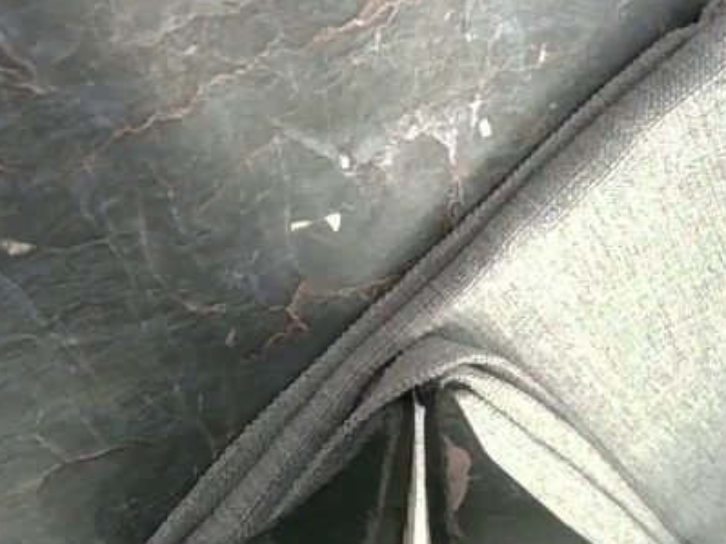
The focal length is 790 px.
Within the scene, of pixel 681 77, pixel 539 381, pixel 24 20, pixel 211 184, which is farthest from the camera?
pixel 539 381

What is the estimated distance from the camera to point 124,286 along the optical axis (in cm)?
11.8

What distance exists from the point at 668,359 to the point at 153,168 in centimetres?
13.4

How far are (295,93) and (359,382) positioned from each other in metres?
0.054

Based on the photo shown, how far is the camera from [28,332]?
11.4 cm

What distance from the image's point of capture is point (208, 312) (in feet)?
0.418

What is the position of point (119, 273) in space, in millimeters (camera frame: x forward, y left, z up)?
(117, 35, 0)

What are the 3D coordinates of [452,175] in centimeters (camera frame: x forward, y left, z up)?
(13.8, -1.6, 1.7)

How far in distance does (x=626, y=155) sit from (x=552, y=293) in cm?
3.1

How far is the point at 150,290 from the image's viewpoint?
121mm

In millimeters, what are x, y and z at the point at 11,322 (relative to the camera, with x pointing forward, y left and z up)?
(112, 48, -7)

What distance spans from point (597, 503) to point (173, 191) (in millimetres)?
143

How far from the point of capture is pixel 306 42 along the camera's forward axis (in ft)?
0.373

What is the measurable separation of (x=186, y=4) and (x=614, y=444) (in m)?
0.152

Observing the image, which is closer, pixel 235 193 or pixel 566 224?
pixel 235 193

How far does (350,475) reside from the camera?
0.326ft

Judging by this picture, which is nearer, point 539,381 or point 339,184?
point 339,184

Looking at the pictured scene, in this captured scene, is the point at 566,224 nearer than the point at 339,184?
No

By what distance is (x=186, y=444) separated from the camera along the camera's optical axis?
0.454ft

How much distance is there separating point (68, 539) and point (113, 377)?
3.3cm

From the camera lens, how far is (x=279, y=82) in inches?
4.51

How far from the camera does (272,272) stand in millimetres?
129

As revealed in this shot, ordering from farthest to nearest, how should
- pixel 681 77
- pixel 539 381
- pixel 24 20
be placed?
pixel 539 381 → pixel 681 77 → pixel 24 20
